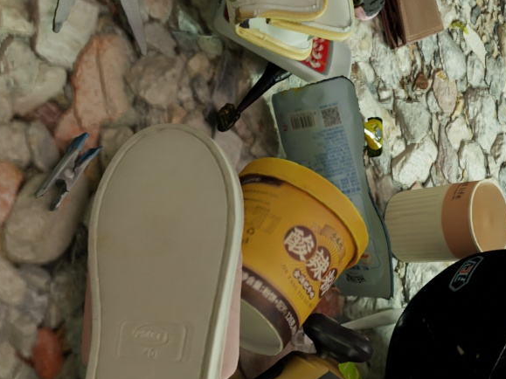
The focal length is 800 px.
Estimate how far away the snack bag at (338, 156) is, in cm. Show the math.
Edge pixels: (314, 82), (365, 297)
True span ≈ 19.1 cm
Apparent span = sqrt((365 - 314)^2 + (297 - 82)^2) = 221 px
Distance = focal length * true span / apparent span = 800 * 19.1 / 221 = 69.1 cm
